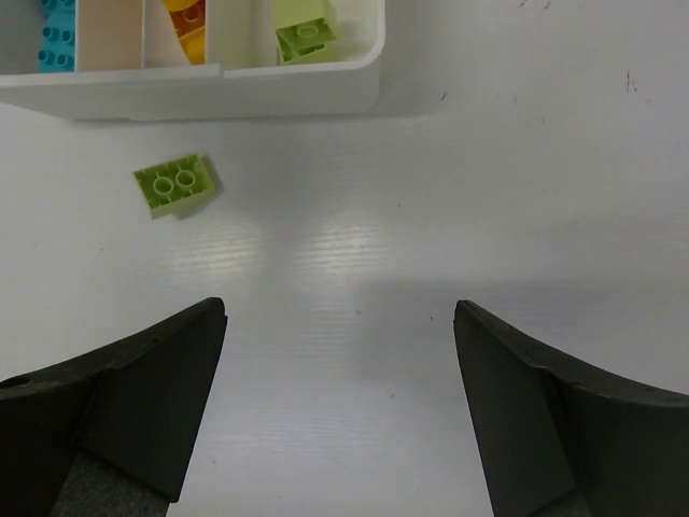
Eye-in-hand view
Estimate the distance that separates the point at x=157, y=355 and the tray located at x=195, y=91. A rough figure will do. approx. 19 cm
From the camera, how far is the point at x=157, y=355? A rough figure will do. approx. 10 cm
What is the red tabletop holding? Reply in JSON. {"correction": "the tabletop is white, not red", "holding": ["a green toy brick", "a white divided tray with bricks in it"]}
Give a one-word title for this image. Sorting
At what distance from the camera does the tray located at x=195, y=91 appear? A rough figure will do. approx. 24 cm
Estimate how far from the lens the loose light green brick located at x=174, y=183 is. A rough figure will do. approx. 31 cm
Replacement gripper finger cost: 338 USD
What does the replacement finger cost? It costs 338 USD.
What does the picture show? A green toy brick lies on a white surface near a white divided tray of colourful bricks, with two dark gripper fingers in the foreground.
